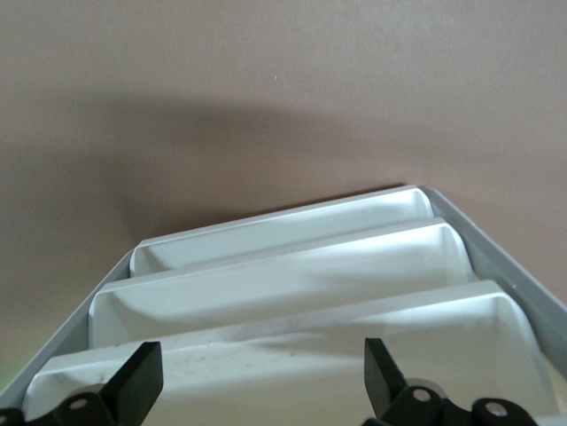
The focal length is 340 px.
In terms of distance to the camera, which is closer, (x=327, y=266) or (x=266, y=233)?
(x=327, y=266)

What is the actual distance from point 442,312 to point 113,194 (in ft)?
0.914

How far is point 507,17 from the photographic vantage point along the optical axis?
9.67 inches

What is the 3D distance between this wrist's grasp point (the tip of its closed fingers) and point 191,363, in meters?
0.042

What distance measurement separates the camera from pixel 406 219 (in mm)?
286

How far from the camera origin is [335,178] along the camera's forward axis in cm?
29.9

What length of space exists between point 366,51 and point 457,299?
0.190 m

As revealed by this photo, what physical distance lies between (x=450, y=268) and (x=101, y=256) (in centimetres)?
30.9

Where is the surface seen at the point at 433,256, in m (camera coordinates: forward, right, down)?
(0.230, 0.099, 0.026)

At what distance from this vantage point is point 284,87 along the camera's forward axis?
0.267m

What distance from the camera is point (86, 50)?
25.7 centimetres

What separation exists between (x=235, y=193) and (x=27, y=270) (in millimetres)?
230

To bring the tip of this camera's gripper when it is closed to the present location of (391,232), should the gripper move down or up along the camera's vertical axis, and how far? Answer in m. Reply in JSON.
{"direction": "up", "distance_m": 0.052}

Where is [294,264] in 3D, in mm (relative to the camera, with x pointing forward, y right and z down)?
(237, 6, 32)

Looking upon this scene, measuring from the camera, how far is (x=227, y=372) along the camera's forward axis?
0.177 m

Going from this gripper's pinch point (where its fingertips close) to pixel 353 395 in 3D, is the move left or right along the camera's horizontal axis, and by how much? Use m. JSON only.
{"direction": "right", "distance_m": 0.046}

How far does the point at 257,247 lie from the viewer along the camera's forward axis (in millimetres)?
298

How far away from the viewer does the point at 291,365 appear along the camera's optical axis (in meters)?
0.175

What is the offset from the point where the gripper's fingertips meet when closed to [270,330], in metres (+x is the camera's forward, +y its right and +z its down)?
(0.009, 0.002, -0.005)

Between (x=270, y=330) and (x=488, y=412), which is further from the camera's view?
(x=270, y=330)

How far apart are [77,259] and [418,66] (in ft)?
1.157

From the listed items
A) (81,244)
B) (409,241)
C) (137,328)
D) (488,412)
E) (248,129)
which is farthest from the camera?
(81,244)

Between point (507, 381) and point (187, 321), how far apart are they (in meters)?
0.201

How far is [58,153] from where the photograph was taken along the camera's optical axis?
29.1 cm

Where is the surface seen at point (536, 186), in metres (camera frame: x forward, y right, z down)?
(0.299, 0.220, -0.026)

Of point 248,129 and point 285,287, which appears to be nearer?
point 285,287

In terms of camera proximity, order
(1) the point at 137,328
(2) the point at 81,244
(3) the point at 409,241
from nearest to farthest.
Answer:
(3) the point at 409,241 → (1) the point at 137,328 → (2) the point at 81,244
